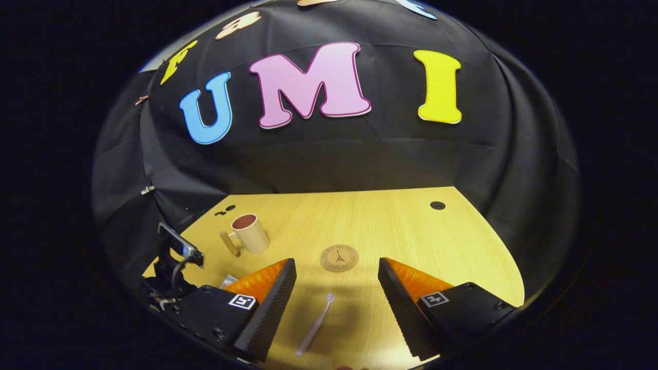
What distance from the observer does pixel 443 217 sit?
41.1 centimetres

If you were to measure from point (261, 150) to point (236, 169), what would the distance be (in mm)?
181

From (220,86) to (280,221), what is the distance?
603 mm

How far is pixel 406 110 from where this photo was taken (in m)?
0.411

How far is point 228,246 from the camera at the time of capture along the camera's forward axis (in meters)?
0.345

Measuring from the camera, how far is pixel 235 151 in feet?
1.830

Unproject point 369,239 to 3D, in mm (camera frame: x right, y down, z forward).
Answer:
(103, 145, 402)

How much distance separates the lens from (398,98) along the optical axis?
1.290ft

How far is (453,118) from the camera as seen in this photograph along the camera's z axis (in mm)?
382

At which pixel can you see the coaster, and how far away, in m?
(339, 257), 0.357 m

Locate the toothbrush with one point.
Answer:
(315, 326)

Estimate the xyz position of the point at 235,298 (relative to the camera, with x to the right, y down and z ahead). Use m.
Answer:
(-0.055, 0.072, 0.063)

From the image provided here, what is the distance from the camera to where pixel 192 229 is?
50.1 cm

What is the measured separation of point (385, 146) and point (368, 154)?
0.065m

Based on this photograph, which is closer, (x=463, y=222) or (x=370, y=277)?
(x=370, y=277)

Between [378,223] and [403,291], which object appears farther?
[378,223]

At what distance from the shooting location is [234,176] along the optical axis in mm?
651

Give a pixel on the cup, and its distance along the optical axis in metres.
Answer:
(250, 234), 0.360 metres

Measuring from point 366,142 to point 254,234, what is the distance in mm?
444

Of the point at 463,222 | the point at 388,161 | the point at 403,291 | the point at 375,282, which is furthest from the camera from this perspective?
the point at 388,161
